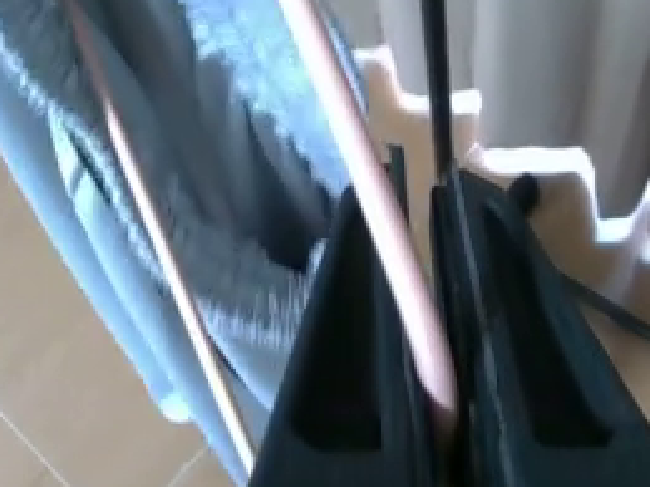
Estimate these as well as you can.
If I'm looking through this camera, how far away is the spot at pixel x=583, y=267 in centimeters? 106.4 cm.
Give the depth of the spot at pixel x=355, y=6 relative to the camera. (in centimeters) 117.7 cm.
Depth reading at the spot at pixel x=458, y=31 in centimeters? 102.5 cm.
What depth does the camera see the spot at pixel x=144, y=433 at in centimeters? 106.0 cm.
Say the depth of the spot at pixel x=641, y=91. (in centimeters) 90.2 cm.
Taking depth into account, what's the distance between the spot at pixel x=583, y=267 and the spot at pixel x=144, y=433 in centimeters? 61.1 cm.
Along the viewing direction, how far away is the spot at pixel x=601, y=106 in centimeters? 98.5 cm.
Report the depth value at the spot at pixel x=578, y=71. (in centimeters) 94.6 cm.
